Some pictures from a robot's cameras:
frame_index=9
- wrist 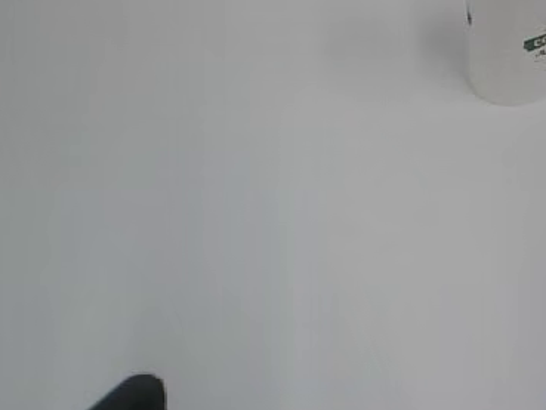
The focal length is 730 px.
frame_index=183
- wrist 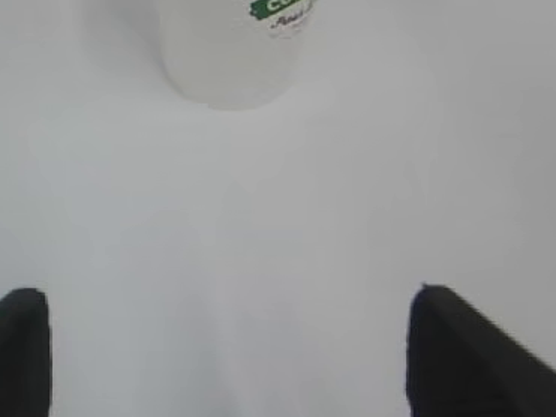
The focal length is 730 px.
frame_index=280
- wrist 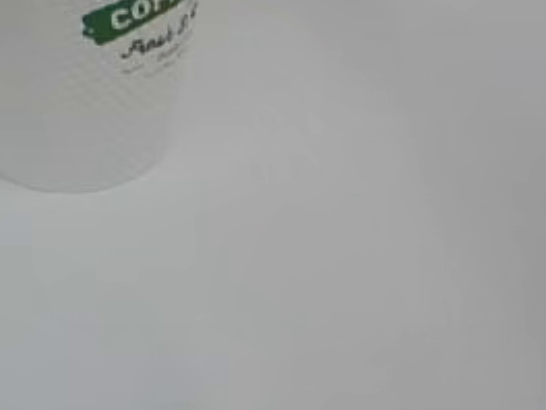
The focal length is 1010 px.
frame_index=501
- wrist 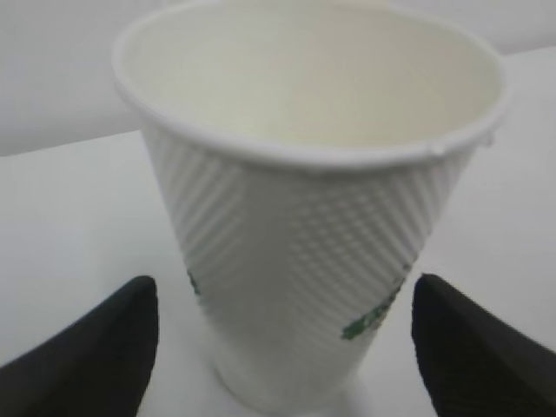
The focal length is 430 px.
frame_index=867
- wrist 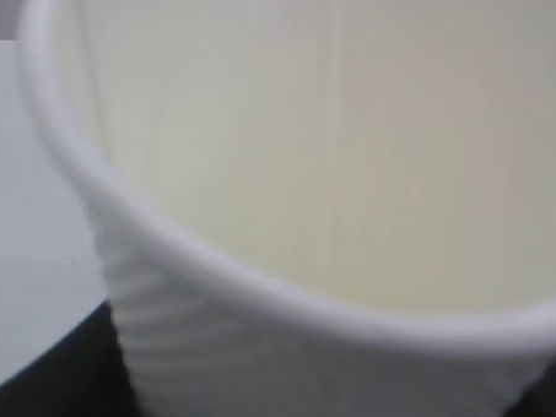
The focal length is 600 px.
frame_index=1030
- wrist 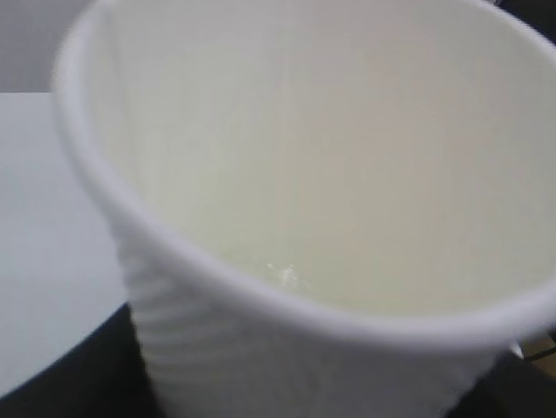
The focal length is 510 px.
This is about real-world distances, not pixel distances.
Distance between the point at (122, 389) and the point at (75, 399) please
1.1cm
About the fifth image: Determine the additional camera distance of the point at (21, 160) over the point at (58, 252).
6.8cm
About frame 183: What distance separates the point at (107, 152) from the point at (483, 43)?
18.1cm
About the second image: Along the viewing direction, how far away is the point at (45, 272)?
24.8cm
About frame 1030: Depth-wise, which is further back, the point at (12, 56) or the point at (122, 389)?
The point at (12, 56)
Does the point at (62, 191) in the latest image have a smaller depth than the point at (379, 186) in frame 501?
No
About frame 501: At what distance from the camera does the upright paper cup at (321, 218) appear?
7.2cm
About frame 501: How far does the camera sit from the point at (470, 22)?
40.7cm
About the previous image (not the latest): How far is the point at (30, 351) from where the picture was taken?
32.4cm
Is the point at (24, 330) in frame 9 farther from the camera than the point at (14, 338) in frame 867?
Yes
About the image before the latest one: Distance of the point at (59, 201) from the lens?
41.7cm
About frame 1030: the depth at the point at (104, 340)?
7.8cm
